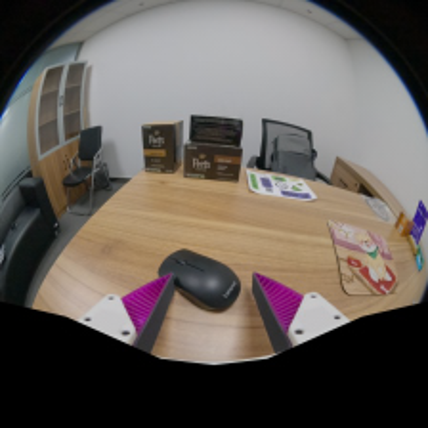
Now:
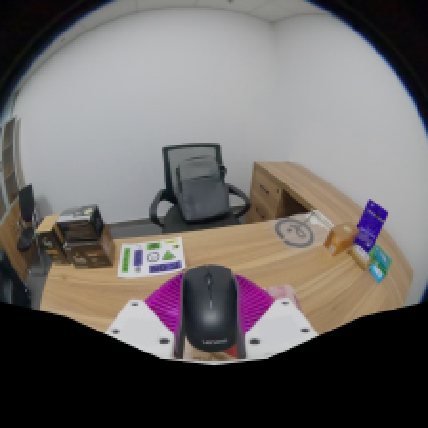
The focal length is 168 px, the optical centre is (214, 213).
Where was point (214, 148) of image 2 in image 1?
[307, 133]
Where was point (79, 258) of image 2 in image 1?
[201, 162]
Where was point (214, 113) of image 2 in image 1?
[305, 105]
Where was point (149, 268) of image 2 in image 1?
[281, 192]
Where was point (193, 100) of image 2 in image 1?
[288, 88]
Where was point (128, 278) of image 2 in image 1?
[261, 193]
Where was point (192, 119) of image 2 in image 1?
[285, 104]
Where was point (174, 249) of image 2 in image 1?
[299, 185]
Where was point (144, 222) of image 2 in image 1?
hidden
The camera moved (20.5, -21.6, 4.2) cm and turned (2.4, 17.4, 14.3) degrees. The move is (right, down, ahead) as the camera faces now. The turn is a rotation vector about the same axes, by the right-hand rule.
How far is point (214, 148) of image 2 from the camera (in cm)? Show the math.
Match in image 1: (307, 133)
Lens distortion: too large to triangulate
Estimated depth ≈ 116.9 cm
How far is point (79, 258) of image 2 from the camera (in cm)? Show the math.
Match in image 1: (201, 162)
Lens distortion: too large to triangulate
Estimated depth ≈ 34.5 cm
